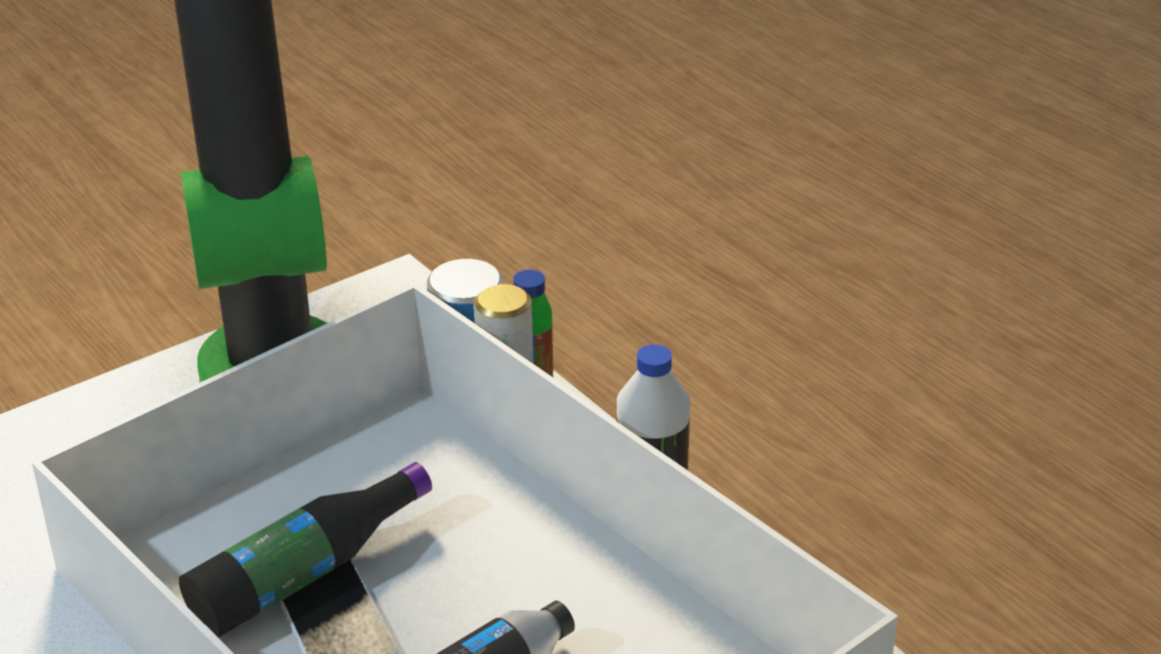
> Given 3 meters, is the bottle at x=294, y=550 nearer the camera than that? (Y/N)
Y
> Given 1.2 meters, is the spot at x=446, y=483 nearer the camera than that? (Y/N)
N
> Given 7 meters, is the spot at x=973, y=490 nearer the camera than that? (Y/N)
Y
> Given 3 meters, is the spot at x=641, y=590 nearer the camera than that? (Y/N)
Y
> Given 7.2 meters, is the spot at x=904, y=436 nearer the camera than that? (Y/N)
Y
> Given 2.5 meters, is the spot at x=217, y=597 nearer the camera than that? (Y/N)
Y
> How far back from the lens is the spot at x=257, y=370?
Approximately 1.67 meters
